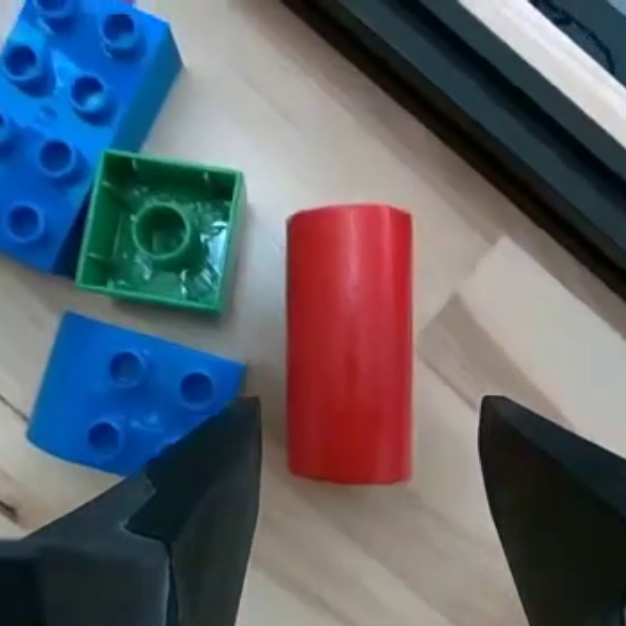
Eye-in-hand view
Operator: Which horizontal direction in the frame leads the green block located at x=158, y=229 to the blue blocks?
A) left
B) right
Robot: A
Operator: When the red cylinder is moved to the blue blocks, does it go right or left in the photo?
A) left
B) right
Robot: A
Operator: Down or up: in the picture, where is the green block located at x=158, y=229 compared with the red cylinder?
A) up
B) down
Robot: A
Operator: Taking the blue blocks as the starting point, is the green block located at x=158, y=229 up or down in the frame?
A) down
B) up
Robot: A
